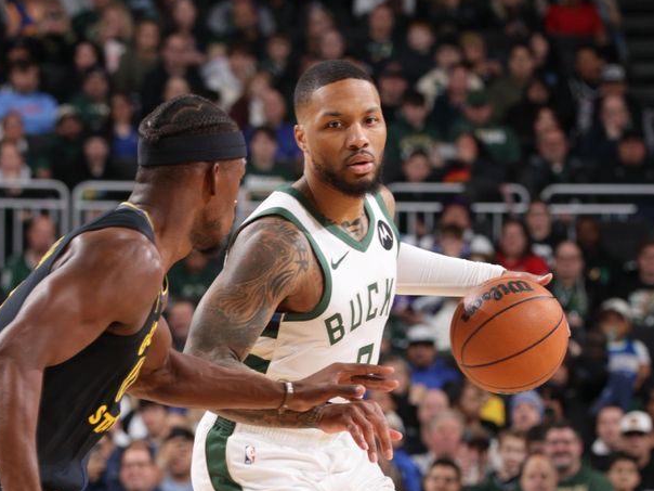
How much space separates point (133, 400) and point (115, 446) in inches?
30.7

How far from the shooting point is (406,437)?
1055 centimetres

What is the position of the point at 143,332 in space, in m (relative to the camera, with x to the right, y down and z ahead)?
(-0.53, 0.25, 4.07)

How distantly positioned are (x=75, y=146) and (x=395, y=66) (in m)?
3.27

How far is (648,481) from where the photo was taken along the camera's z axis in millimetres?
10215

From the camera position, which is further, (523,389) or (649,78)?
(649,78)

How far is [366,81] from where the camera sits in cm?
552

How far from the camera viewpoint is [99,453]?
32.1 feet

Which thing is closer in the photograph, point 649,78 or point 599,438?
point 599,438

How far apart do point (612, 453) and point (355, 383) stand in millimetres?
5986

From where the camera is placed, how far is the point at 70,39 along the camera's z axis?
49.0 feet

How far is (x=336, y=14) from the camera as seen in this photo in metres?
15.8

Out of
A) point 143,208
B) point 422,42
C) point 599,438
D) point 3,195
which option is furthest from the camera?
point 422,42

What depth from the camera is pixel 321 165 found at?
5431 millimetres

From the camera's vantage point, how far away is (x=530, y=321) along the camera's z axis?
18.0 feet

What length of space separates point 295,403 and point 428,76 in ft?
34.1

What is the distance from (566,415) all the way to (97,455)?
3.65 meters

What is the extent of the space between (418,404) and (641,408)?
1.83 metres

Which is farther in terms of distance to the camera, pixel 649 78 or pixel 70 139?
pixel 649 78

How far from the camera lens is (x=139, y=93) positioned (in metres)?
14.4

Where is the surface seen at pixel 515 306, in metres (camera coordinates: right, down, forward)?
(0.73, 0.24, 5.54)

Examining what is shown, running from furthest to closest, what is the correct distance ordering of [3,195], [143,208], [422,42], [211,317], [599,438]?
[422,42], [3,195], [599,438], [211,317], [143,208]

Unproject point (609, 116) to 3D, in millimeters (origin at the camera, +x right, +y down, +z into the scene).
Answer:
(2812, -1284, 14290)
